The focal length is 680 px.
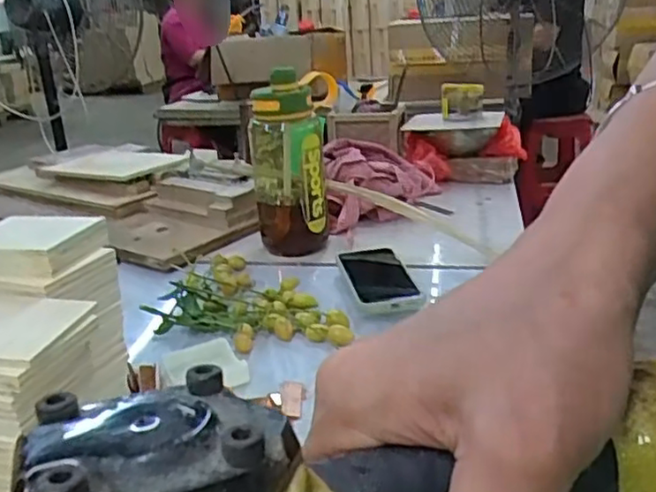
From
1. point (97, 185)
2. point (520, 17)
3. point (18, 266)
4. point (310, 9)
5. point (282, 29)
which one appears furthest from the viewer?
point (310, 9)

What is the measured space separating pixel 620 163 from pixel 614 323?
61 mm

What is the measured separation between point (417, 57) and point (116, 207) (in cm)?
121.7

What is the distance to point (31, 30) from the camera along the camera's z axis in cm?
196.5

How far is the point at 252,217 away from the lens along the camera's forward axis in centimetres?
104.1

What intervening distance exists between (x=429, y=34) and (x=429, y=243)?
3.956 ft

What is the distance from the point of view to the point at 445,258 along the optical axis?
36.02 inches

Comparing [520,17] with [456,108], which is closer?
[456,108]

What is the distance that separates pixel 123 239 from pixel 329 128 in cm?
48.8

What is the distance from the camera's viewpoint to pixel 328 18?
2.621 metres

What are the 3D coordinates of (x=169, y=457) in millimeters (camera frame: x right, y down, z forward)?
(-29, 39, 124)

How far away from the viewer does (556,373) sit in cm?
15.0

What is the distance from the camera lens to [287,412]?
622 millimetres

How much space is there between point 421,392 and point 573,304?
0.042m

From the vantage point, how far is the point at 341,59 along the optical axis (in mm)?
2269

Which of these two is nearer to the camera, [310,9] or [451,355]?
[451,355]

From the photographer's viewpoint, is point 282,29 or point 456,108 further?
point 282,29

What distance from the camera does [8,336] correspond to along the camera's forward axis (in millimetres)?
405

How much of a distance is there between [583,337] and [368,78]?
258.3 centimetres

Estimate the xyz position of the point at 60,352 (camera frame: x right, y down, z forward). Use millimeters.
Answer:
(-159, 64, 402)

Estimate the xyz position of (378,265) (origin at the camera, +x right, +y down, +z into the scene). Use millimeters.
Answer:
(68, 26, 915)

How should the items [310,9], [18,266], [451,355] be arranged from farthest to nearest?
[310,9]
[18,266]
[451,355]

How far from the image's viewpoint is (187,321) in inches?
30.35
